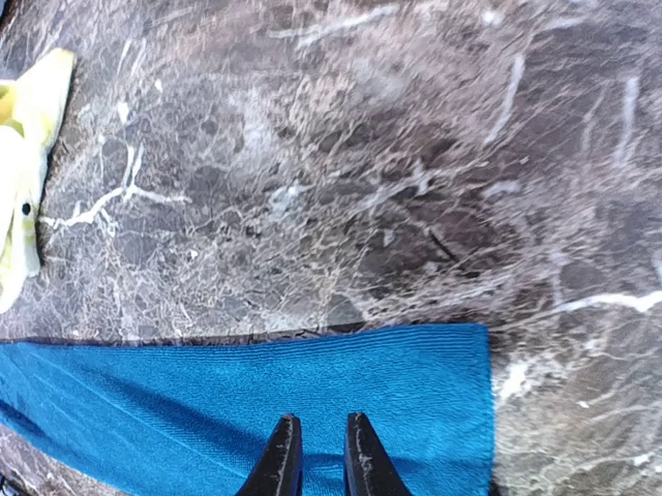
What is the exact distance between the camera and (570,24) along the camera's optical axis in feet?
0.333

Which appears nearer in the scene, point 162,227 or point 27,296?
point 162,227

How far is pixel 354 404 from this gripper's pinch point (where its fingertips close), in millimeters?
55

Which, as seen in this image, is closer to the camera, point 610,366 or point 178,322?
point 610,366

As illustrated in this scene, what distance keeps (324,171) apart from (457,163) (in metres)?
0.053

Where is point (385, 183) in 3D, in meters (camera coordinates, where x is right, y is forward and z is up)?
(0.025, 0.135, 0.025)

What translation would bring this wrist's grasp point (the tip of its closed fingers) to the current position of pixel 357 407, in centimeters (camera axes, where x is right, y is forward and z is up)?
(1.5, 5.0, -1.7)

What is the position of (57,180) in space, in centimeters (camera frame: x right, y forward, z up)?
(-19.2, 20.5, 5.0)

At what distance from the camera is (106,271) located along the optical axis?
0.630 ft

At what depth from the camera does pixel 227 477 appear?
0.176m

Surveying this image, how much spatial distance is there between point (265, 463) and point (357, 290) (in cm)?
8.6

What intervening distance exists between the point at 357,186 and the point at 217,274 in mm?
78

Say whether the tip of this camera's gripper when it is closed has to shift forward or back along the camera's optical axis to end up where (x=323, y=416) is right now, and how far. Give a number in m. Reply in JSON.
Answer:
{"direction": "forward", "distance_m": 0.055}

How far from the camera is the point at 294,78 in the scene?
0.142 meters

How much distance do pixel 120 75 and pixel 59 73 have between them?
6.3cm

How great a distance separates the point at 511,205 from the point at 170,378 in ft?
0.620

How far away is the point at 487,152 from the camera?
12.1cm

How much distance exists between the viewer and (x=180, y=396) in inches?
6.95

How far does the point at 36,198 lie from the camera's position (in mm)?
205

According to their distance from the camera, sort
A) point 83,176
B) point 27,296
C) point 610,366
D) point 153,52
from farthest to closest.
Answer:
point 27,296, point 83,176, point 153,52, point 610,366

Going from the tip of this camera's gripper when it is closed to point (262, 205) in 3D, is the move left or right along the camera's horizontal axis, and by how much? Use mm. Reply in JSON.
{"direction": "left", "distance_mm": 26}

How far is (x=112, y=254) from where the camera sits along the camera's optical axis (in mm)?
189

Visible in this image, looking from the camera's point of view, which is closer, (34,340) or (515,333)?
(515,333)

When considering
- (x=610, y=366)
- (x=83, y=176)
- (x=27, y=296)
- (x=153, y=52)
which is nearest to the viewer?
(x=610, y=366)

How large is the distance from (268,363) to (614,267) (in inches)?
6.14

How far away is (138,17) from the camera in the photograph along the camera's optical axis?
0.559 ft

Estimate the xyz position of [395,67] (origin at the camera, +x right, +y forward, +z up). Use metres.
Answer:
(0.030, 0.128, 0.073)
